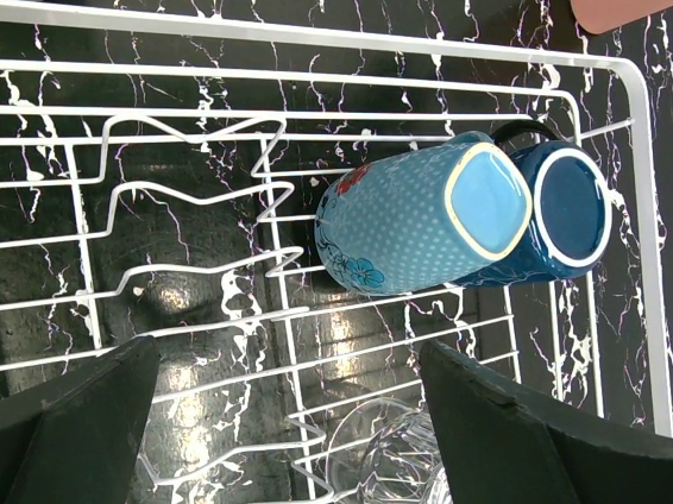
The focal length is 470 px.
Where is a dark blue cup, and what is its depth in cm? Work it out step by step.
Position in the image: (563, 244)
Edge pixels: (526, 281), (562, 140)
Size in pixels = √((562 − 526)² + (281 − 140)²) = 146 px
True size ≈ 8.3 cm
Depth = focal length × true size ÷ size in pixels = 470 × 8.3 ÷ 146 = 26.7 cm
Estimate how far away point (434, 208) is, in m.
0.206
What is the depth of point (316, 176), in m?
0.317
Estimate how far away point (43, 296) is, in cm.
25.2
